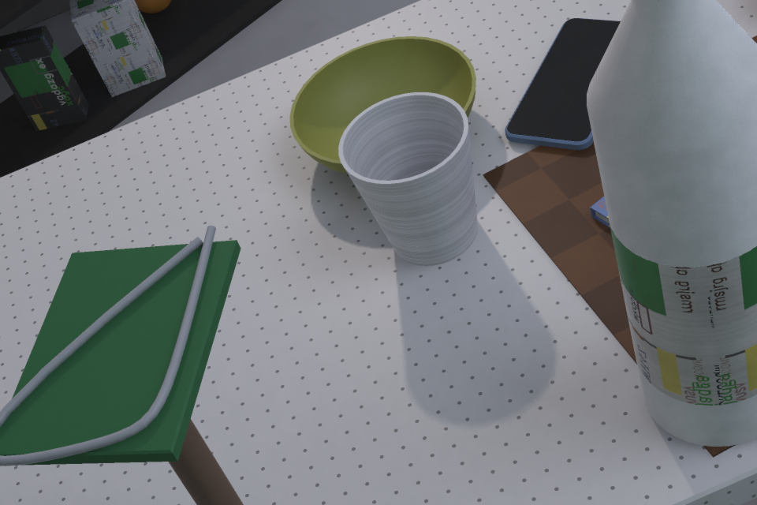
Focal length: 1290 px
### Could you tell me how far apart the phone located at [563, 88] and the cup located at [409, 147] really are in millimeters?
145 millimeters

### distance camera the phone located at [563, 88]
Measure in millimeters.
977 millimeters

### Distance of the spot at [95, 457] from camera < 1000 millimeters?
yes

